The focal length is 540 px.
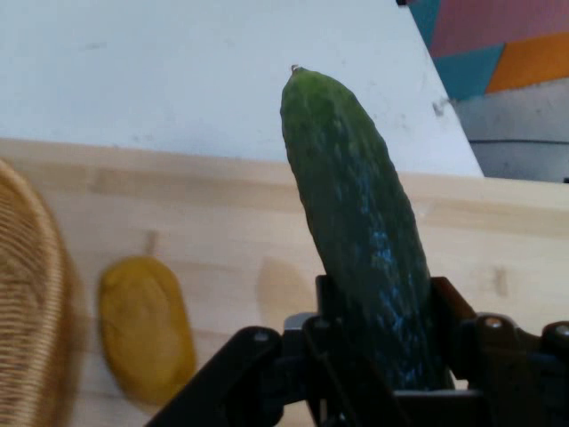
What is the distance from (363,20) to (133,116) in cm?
23.3

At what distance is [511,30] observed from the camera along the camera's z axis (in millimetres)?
1081

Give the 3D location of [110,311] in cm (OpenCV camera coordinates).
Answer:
(-10.4, 5.9, 32.4)

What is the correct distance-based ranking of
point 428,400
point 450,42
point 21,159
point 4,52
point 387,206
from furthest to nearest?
point 450,42 > point 4,52 > point 21,159 > point 387,206 > point 428,400

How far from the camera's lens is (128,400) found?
36.0cm

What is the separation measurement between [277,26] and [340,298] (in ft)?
1.343

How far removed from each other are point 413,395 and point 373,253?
0.189ft

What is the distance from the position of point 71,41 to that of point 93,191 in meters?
0.186

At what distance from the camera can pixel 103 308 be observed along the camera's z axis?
327 millimetres

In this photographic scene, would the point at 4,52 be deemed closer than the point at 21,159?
No

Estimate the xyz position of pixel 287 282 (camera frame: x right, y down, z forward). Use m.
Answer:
(0.002, 0.050, 0.388)

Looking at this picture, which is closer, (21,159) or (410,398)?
(410,398)

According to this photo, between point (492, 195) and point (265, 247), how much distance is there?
0.175m

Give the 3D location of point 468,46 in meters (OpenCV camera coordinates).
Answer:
(0.371, -0.338, 1.101)

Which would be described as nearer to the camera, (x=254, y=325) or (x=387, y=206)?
(x=387, y=206)

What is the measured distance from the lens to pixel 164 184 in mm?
432

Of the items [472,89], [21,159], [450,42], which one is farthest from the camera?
[472,89]

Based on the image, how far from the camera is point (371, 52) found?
49.6 centimetres

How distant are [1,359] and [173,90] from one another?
26.2 centimetres

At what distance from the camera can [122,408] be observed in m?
0.358

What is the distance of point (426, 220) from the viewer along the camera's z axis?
1.314 ft

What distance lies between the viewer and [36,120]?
0.485 m

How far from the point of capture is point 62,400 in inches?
14.12
